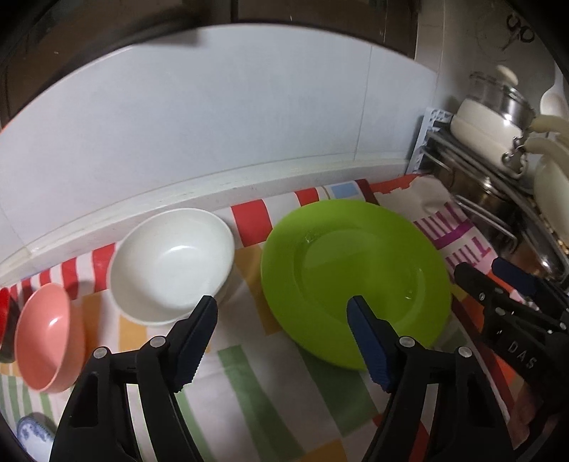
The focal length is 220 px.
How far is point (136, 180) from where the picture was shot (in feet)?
0.651

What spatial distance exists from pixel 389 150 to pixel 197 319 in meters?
0.359

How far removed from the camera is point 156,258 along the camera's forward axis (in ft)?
0.631

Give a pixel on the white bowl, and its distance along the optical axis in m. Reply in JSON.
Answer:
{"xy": [173, 265], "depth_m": 0.196}

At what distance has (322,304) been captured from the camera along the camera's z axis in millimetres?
186

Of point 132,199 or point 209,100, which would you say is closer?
point 209,100

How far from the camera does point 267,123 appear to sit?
0.710 feet

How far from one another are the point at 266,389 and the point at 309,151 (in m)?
0.264

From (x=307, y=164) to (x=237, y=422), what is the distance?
0.288 metres

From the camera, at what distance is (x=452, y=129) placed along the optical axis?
234mm

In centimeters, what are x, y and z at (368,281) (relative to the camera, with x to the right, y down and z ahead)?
(8.5, 4.0, 20.3)

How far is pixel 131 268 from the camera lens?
0.170m

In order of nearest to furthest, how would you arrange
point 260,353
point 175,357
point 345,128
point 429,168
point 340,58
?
point 175,357 < point 260,353 < point 340,58 < point 345,128 < point 429,168

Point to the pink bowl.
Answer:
(44, 338)

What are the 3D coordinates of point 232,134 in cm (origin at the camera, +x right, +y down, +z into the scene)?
(-5.3, -11.6, 21.1)

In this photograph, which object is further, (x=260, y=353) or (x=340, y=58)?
(x=340, y=58)

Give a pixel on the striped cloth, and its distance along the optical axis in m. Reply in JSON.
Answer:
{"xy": [256, 402], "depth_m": 0.128}

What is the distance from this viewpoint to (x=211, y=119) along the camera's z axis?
0.624 ft

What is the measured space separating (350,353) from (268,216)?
6.54 inches

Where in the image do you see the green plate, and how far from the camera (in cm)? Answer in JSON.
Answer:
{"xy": [356, 281], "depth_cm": 20.3}

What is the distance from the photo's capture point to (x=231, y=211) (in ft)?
0.786
